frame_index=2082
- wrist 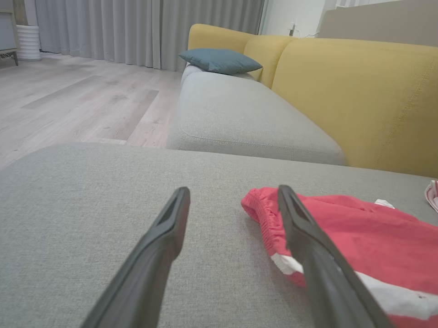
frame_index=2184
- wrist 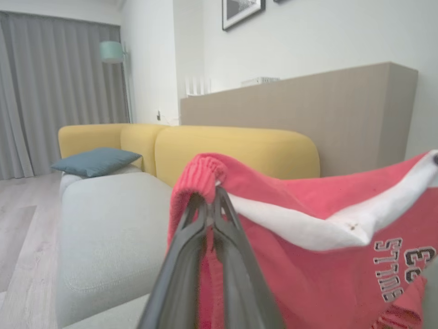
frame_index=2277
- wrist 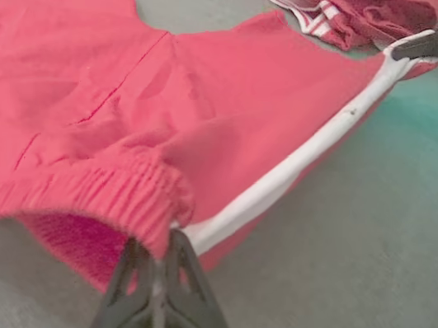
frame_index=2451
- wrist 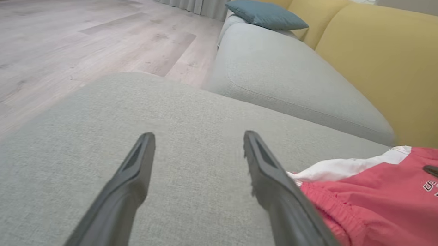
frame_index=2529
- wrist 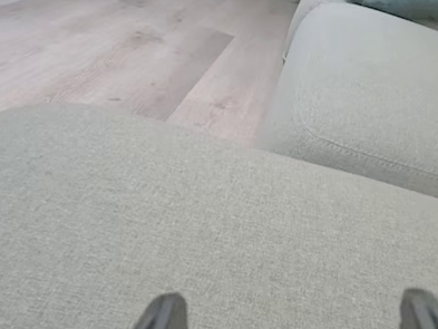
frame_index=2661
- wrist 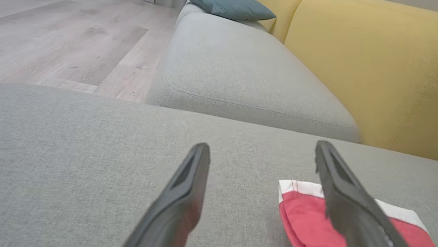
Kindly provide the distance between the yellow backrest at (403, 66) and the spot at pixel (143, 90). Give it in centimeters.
Approximately 107.8 centimetres
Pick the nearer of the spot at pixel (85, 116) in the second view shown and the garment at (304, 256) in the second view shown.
The garment at (304, 256) in the second view shown
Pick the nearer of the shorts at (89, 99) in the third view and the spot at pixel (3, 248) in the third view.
The spot at pixel (3, 248) in the third view
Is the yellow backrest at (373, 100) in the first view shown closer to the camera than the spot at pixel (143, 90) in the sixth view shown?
Yep
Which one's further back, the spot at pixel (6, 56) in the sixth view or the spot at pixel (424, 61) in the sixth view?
The spot at pixel (6, 56) in the sixth view
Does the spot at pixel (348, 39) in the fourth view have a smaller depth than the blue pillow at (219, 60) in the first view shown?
Yep
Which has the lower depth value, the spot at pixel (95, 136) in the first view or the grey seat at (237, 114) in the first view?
The grey seat at (237, 114) in the first view
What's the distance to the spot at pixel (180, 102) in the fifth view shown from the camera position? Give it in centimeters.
Approximately 162.4 centimetres
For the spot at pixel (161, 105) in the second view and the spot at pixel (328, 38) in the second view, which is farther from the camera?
The spot at pixel (161, 105) in the second view
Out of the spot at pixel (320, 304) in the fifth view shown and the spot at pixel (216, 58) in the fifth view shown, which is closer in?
The spot at pixel (320, 304) in the fifth view shown
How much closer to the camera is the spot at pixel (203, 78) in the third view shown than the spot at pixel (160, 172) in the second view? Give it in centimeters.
128.7 centimetres
